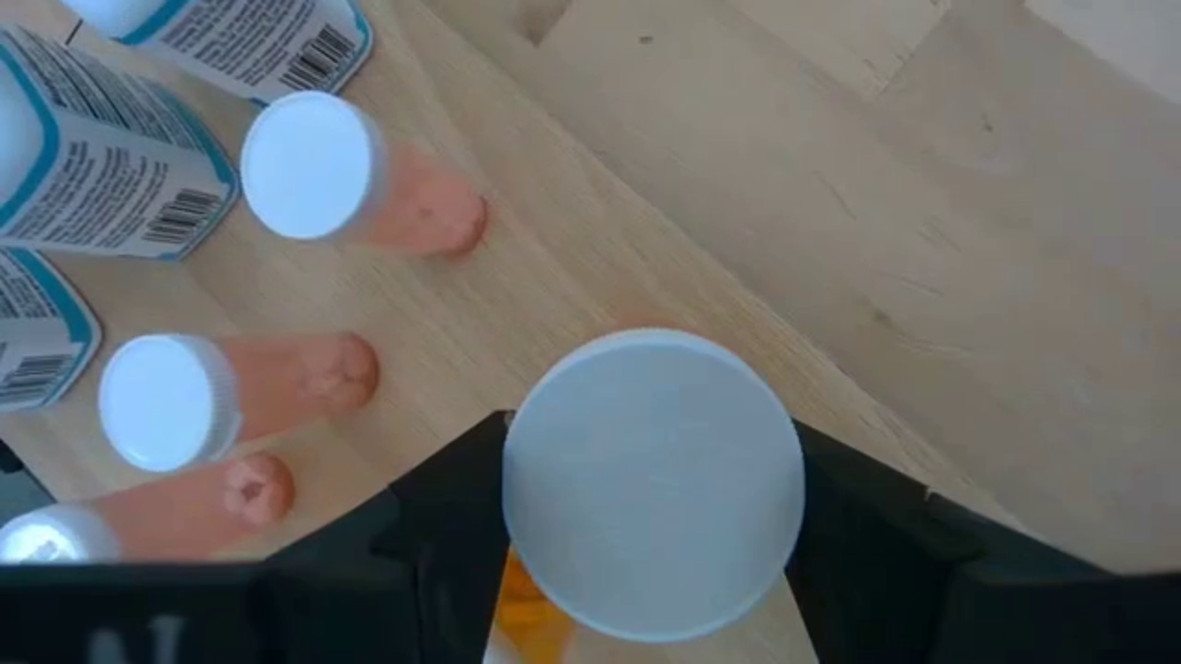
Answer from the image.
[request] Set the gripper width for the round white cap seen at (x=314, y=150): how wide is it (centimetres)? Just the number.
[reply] 2.7
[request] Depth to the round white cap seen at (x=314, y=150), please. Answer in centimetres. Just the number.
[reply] 10.7
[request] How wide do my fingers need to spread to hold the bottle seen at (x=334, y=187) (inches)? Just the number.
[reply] 0.9
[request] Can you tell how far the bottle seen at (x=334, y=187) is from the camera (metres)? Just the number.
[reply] 0.107
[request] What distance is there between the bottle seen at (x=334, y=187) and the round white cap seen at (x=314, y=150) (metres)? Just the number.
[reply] 0.008
